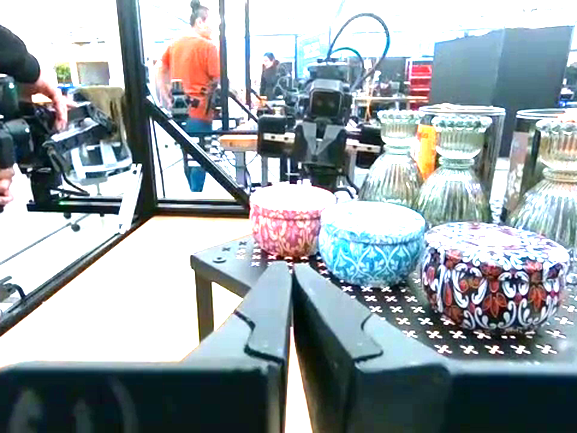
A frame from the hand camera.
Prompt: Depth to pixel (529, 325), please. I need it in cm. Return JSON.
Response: {"estimate_cm": 17.3}

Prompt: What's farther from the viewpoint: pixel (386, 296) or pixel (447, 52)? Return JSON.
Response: {"estimate": "pixel (447, 52)"}

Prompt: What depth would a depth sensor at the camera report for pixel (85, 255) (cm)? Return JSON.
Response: {"estimate_cm": 57.8}

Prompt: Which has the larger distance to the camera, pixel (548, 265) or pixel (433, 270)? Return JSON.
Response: {"estimate": "pixel (433, 270)"}

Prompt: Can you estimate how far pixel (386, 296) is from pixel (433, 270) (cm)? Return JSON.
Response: {"estimate_cm": 3.1}

